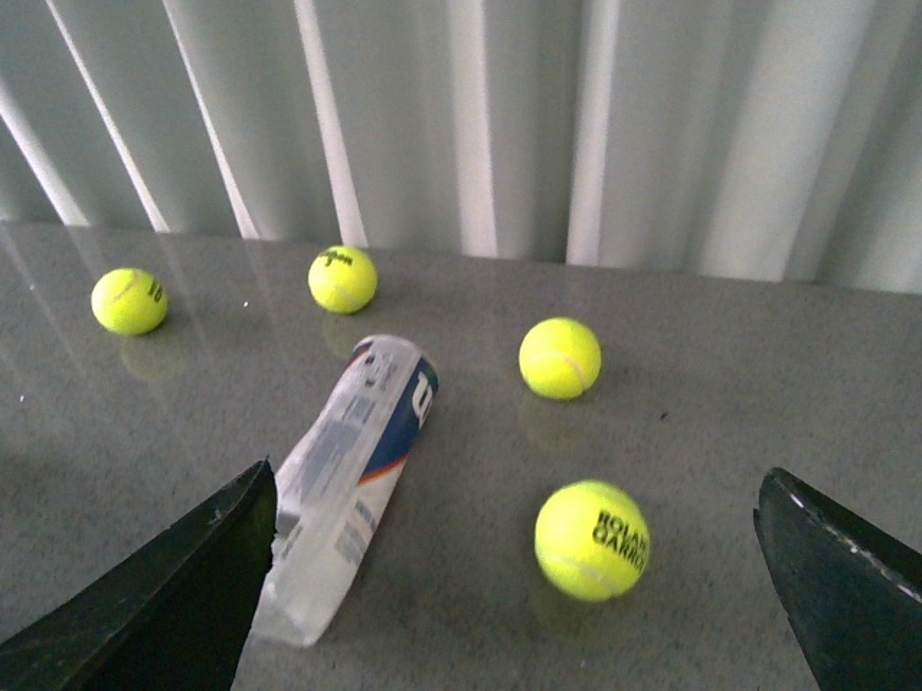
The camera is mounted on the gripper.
Tell me how wide the ball is. Reply in plain English.
Answer: About 6.7 centimetres.
If you measured the can with a tape, what would you get along its longest side? Reply in plain English.
Answer: That's around 22.1 centimetres.
gripper aperture needed for the can? Reply in plain English.
Answer: I'd estimate 7.3 centimetres.
farther from camera: the can or the ball? Reply in plain English.
Answer: the can
